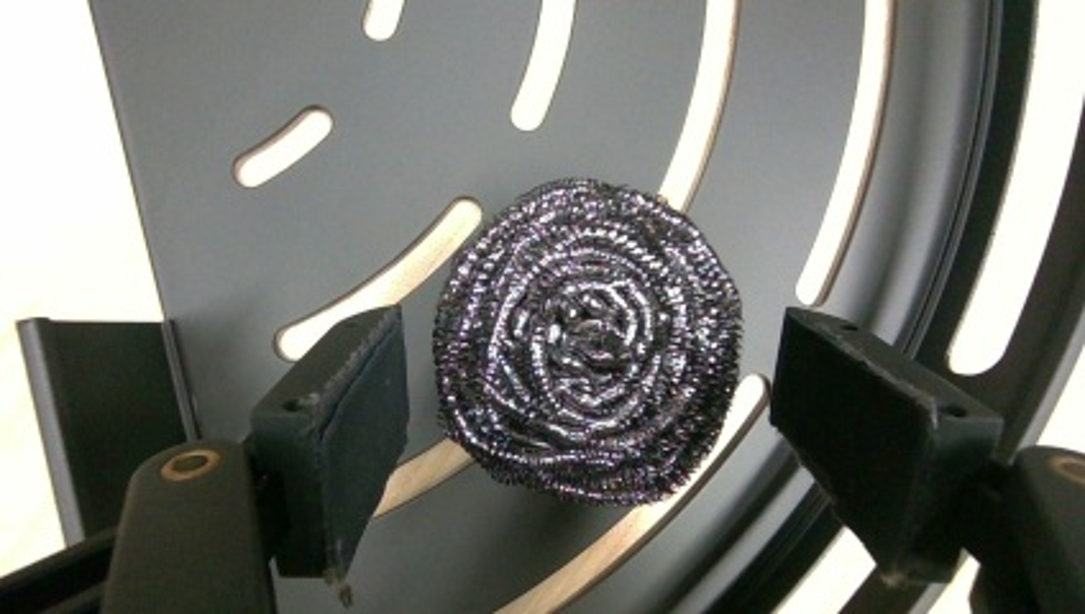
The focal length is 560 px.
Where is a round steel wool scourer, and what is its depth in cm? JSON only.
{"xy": [589, 326], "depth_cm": 9.3}
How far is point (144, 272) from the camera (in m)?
0.128
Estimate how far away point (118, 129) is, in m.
0.128
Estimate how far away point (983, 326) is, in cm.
13.8
